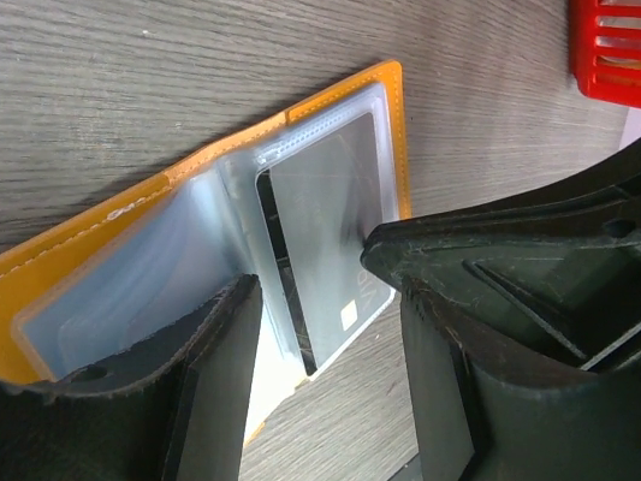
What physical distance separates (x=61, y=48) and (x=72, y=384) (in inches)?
2.83

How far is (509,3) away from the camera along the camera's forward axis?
0.241 m

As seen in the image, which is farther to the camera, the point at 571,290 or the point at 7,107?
the point at 571,290

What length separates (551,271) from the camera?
145 millimetres

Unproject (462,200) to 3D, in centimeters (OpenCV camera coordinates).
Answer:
(7.9, -2.2, 26.0)

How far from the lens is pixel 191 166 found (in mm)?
129

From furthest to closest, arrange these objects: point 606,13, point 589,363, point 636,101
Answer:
point 636,101
point 606,13
point 589,363

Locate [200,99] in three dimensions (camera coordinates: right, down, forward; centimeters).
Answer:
(-3.2, -3.8, 12.7)

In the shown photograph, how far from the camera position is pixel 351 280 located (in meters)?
0.186

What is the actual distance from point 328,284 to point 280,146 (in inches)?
2.26

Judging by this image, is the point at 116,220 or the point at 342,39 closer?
the point at 116,220

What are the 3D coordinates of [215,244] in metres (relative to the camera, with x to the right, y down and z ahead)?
(-0.030, 0.001, 0.139)

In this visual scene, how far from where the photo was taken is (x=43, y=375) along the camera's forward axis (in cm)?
11.0

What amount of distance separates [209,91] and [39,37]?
42 mm

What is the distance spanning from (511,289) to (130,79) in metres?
0.127

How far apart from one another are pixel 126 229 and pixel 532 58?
263 millimetres

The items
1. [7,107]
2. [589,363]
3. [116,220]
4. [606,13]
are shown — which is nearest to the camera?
[7,107]

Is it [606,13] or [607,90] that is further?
[607,90]

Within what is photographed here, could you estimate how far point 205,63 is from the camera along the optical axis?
0.125 m

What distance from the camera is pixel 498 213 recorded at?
0.153 metres

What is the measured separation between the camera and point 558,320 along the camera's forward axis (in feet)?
0.496

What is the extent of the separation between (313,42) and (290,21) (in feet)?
0.038

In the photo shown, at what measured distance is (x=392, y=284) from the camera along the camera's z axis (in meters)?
0.177
